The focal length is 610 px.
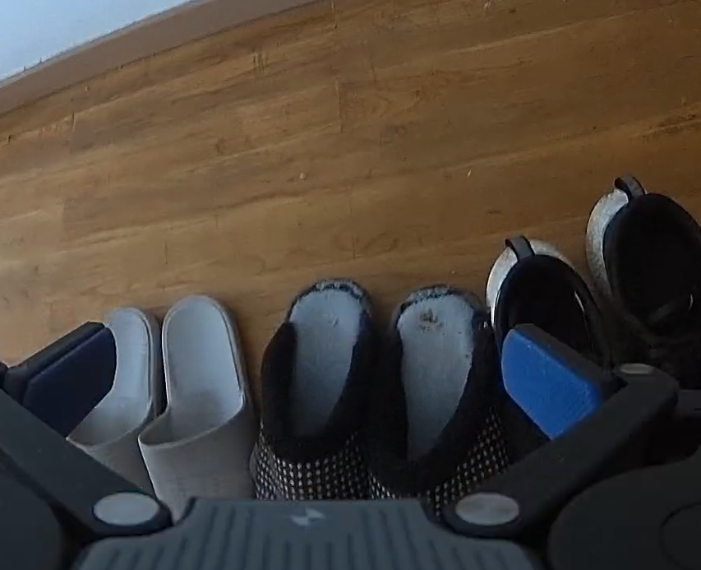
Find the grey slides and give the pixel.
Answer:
[176,384]

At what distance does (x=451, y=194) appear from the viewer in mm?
563

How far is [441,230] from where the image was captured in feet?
1.816

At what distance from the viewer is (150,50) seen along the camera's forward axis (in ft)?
2.503

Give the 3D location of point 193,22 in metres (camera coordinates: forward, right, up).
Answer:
(0.724, -0.202, 0.337)

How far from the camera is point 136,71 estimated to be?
2.516 feet

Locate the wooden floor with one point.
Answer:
(380, 113)

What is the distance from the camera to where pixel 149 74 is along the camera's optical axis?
75.4 cm

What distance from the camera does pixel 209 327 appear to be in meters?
0.564

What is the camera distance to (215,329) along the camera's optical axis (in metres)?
0.562

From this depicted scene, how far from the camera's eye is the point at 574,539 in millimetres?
56

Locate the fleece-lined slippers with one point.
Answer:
[375, 384]

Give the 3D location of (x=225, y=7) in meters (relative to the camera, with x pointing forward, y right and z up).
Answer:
(0.706, -0.156, 0.347)

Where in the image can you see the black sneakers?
(619, 283)
